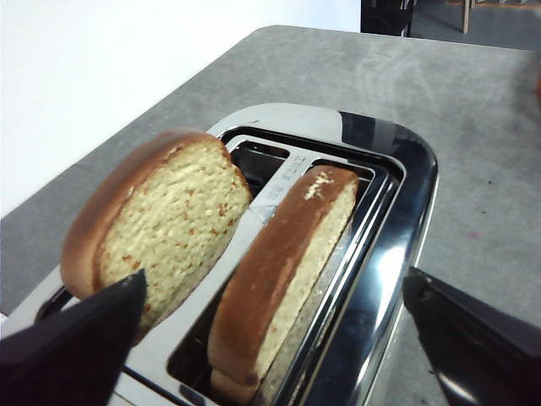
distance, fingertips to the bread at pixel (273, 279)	0.6 cm
